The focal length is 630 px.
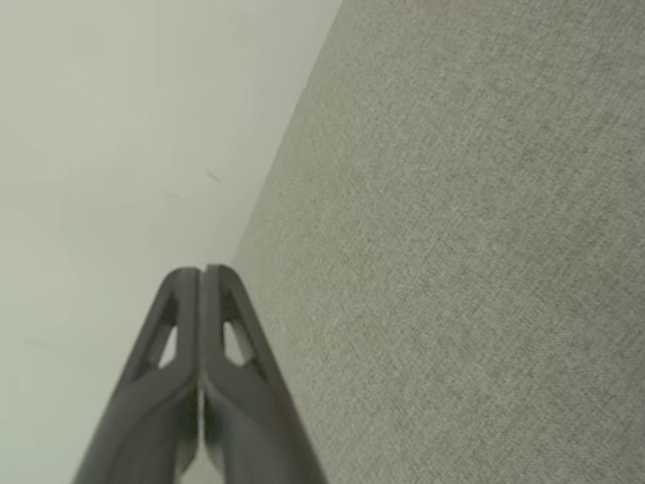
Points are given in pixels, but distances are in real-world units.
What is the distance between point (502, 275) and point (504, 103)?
70 millimetres

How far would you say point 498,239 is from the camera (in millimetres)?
249

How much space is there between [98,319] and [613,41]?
0.613 m

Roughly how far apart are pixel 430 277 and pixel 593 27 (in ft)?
0.363

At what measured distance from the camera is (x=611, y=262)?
8.07 inches

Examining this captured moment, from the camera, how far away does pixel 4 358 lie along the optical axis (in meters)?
0.705

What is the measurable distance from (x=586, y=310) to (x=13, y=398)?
0.723m

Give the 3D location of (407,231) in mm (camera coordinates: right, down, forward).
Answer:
(37, -5, 295)

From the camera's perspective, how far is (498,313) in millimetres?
240

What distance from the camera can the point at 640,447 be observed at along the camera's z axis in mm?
184

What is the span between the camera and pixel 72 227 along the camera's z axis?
0.635 m

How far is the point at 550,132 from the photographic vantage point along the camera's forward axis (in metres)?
0.237

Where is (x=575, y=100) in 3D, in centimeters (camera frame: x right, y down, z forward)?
(8.6, -4.9, 23.1)

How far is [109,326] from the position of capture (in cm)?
70.8

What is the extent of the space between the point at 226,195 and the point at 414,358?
0.416 m

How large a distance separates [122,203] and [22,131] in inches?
4.80

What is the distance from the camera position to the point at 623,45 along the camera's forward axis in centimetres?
21.9

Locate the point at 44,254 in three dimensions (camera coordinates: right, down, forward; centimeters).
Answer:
(-29.9, 1.5, 64.5)
